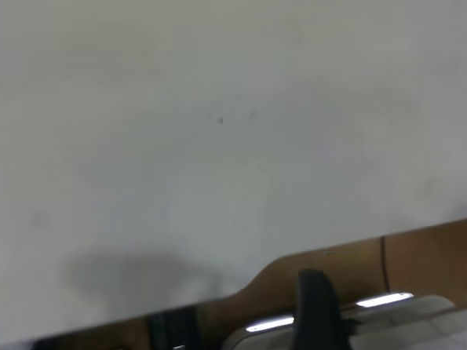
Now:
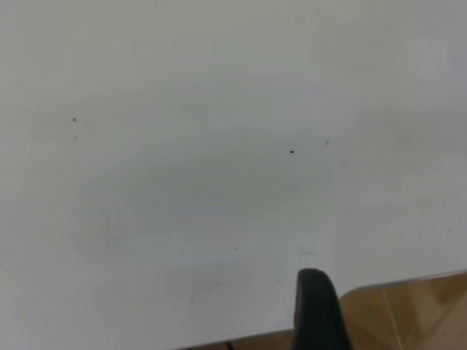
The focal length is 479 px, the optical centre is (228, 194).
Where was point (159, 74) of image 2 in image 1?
[78, 24]
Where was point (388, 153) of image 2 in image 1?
[319, 123]
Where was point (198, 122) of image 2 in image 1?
[126, 84]
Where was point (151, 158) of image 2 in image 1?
[75, 127]
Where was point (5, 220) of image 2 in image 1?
out of view
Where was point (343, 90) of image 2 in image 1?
[279, 52]
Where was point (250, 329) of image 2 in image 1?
[183, 301]
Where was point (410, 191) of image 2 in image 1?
[336, 162]
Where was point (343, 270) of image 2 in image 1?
[270, 242]
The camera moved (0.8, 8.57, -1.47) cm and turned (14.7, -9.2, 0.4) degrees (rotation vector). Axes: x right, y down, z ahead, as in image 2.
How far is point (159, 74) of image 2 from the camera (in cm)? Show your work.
Match in image 1: (78, 24)
Lens distortion: small
Without the rotation = (78, 24) rotated by (-14.7, 9.2, -0.4) degrees = (164, 158)
Parallax in y = 158 − 74 = 84 px
Pixels from centre = 158 − 194 = -36 px
Depth = (focal length × move down − pixels from centre × move ahead) / parallax = (479 × 8.57 − (-36) × (-1.47)) / 84 = (4105.03 − 52.92) / 84 = 4052.11 / 84 = 48.2 cm
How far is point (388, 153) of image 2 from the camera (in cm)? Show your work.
Match in image 1: (319, 123)
Lens distortion: small
Without the rotation = (319, 123) rotated by (-14.7, 9.2, -0.4) degrees = (402, 246)
Parallax in y = 246 − 153 = 93 px
Pixels from centre = 246 − 194 = 52 px
Depth = (focal length × move down − pixels from centre × move ahead) / parallax = (479 × 8.57 − 52 × (-1.47)) / 93 = (4105.03 − (-76.44)) / 93 = 4181.47 / 93 = 45.0 cm
